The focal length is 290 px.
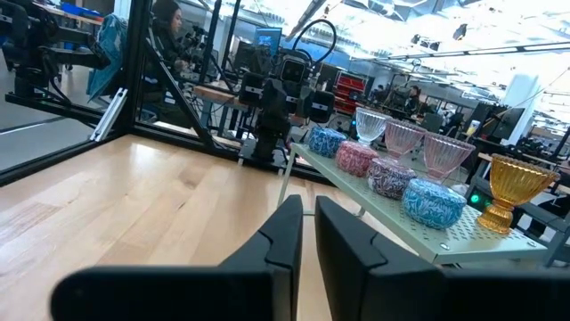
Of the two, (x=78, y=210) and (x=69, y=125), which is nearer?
(x=78, y=210)

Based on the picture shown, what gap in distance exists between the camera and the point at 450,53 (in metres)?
4.774

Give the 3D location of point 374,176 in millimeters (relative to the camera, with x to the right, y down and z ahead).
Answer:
(119, 22, 380)

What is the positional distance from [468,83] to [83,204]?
5.776 metres

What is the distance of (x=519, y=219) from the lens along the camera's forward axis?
3117mm

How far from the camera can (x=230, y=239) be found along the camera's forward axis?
42.2 cm

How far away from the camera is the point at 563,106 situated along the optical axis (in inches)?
160.16

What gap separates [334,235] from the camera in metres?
0.081

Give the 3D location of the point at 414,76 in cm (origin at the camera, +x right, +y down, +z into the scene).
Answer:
(230.4, -146.2, 506.4)

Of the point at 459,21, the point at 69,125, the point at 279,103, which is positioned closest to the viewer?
the point at 279,103

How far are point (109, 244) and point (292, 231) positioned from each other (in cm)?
35.3

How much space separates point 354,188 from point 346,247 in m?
0.312

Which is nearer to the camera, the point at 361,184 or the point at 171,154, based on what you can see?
the point at 361,184

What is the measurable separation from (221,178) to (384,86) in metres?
5.070

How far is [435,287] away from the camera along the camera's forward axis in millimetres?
38

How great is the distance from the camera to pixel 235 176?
0.654 meters

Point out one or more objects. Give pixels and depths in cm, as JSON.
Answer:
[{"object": "rack", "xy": [402, 222], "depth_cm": 30.6}]

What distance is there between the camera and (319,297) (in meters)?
0.359
